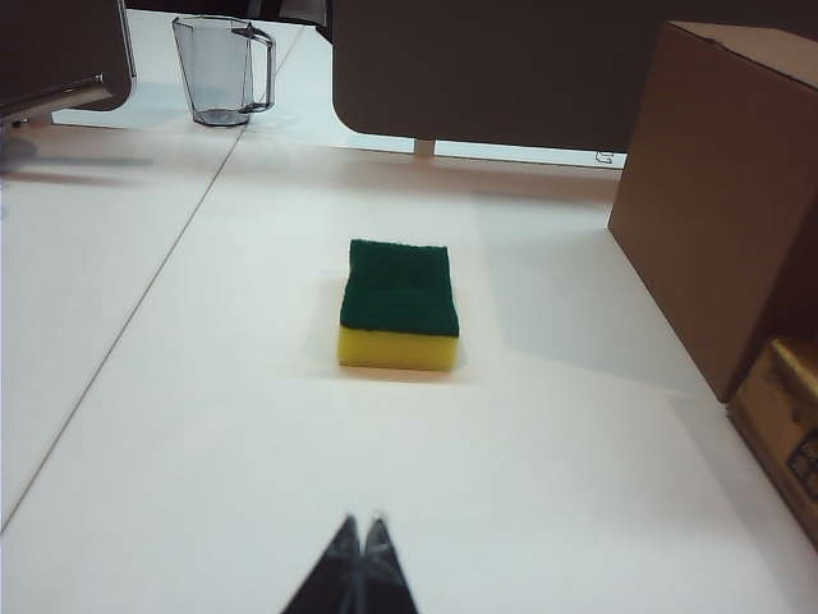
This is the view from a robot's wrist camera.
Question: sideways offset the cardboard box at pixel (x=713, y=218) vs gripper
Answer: right by 7.4 inches

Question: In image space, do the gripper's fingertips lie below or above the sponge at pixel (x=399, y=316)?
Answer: below

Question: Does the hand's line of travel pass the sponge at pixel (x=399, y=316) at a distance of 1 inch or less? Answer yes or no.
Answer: no

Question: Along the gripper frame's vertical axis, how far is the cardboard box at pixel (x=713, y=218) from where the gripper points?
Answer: down by 1.8 inches

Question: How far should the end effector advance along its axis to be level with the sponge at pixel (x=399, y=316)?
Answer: around 9.0 inches

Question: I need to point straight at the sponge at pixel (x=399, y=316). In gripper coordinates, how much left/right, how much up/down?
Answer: left by 0.2 inches; down by 3.5 inches

